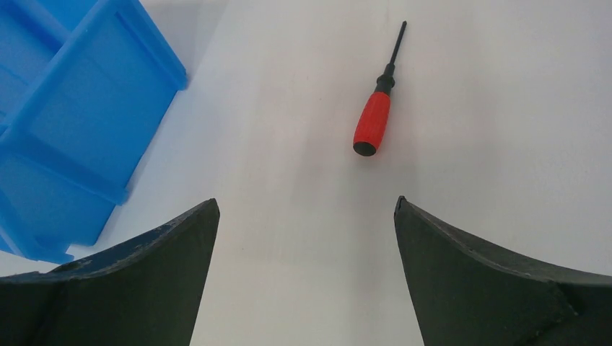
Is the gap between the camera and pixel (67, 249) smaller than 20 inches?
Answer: yep
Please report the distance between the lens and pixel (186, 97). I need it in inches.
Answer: 13.2 inches
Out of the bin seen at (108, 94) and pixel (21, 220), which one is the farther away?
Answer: the bin seen at (108, 94)
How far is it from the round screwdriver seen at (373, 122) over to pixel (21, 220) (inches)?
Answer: 10.2 inches
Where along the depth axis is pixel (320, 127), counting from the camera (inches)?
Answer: 11.1 inches
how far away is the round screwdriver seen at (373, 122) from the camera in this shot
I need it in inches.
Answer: 9.8 inches
